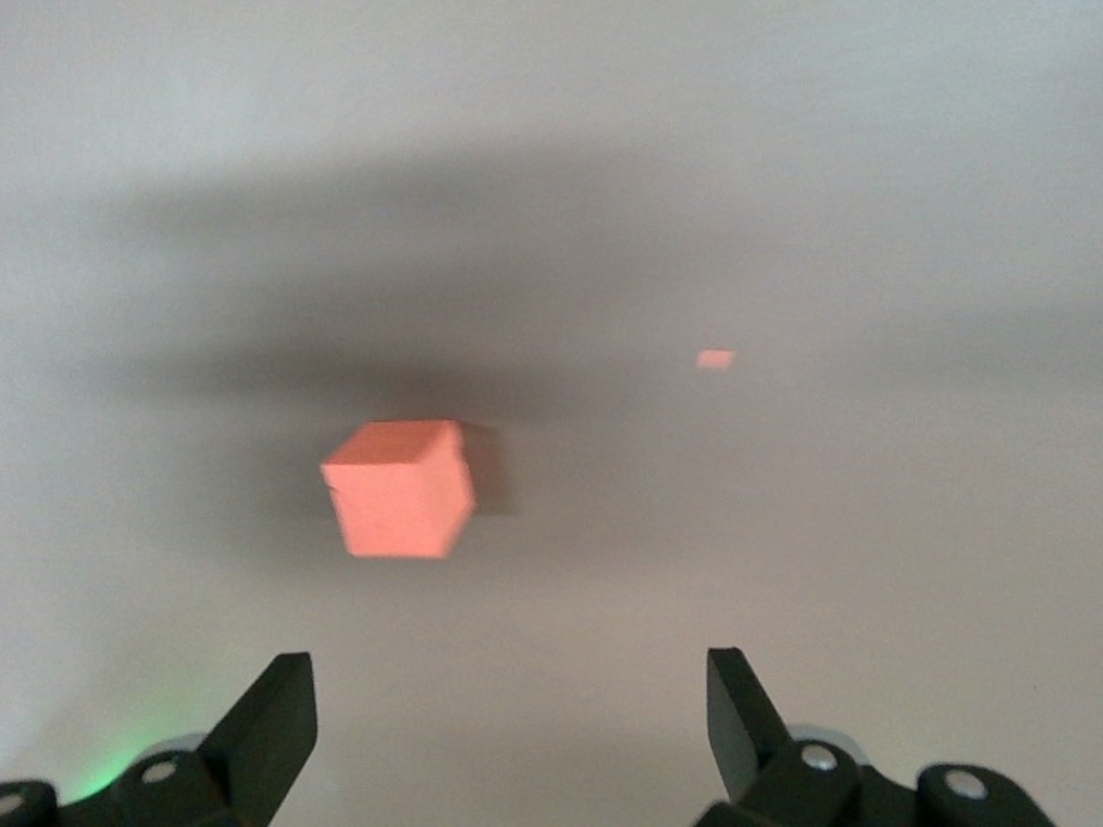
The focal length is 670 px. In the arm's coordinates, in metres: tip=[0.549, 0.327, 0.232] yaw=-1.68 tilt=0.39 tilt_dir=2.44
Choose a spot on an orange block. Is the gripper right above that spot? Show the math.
Orange block: pixel (400, 481)
Where the gripper would land: (625, 346)
Gap right in the picture ≈ -0.113 m
Gap up in the picture ≈ -0.062 m
Picture right, in the arm's axes = (cos(yaw), sin(yaw)) = (cos(-1.68), sin(-1.68)) = (-0.109, -0.994)
Picture up, in the arm's axes = (-sin(yaw), cos(yaw)) = (0.994, -0.109)
Move = gap right · picture right + gap up · picture up = -0.113 · (-0.109, -0.994) + (-0.062) · (0.994, -0.109) = (-0.049, 0.119) m
New position = tip + move = (0.549, 0.327) + (-0.049, 0.119) = (0.500, 0.446) m
Distance to move = √((-0.049)² + 0.119²) = 0.129 m
Lined up (within 0.02 m)? 0.129 ≥ 0.02, so no
